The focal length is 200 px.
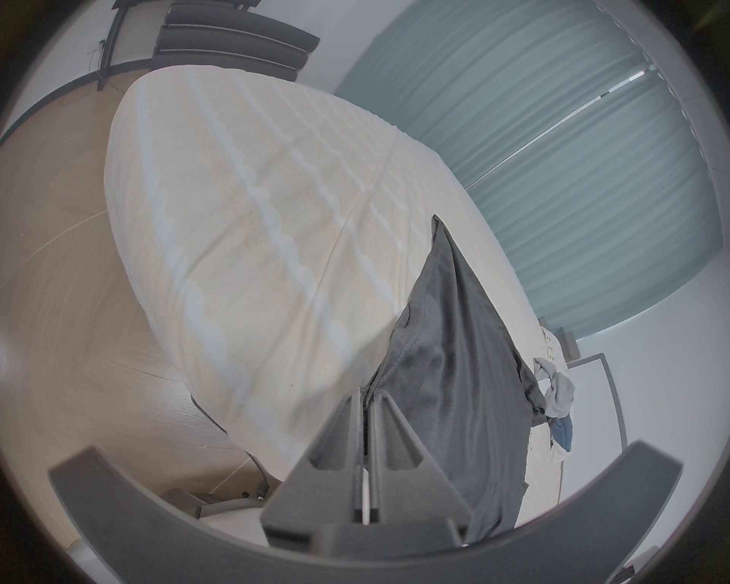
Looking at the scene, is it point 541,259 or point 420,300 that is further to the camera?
point 541,259

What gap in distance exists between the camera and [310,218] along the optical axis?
0.169 m

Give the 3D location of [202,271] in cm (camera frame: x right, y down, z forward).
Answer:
(-9.9, -1.2, 10.0)

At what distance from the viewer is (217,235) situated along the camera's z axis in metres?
0.111

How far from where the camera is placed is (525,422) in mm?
283

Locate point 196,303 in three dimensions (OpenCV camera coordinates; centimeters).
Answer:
(-9.8, 0.7, 9.3)

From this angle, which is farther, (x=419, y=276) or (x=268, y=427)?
(x=419, y=276)

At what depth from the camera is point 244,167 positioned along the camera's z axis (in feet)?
0.469

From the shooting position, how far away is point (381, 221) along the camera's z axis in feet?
0.796

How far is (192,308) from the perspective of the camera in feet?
0.301

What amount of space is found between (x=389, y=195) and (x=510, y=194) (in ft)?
4.864

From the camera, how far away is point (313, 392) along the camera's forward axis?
0.115 meters

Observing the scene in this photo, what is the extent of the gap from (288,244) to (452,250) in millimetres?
297

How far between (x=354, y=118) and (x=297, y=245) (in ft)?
1.491

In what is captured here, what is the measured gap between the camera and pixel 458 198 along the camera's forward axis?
718 millimetres

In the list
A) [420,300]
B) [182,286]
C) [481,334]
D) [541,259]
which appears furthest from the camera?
[541,259]

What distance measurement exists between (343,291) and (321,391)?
0.078 m

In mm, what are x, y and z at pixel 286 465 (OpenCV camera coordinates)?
(-47, 106, 90)

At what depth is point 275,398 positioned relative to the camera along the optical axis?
101mm

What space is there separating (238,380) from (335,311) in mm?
81

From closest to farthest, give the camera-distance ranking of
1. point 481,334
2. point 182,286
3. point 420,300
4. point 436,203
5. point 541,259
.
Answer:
point 182,286 → point 420,300 → point 481,334 → point 436,203 → point 541,259

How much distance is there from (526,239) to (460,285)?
149.4 cm

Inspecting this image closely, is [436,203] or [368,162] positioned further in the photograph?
[436,203]
